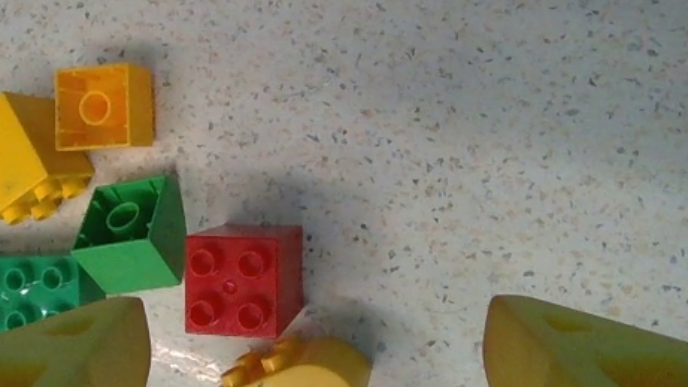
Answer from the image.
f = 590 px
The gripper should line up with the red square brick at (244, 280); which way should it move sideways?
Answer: left
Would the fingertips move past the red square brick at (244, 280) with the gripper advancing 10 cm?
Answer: yes
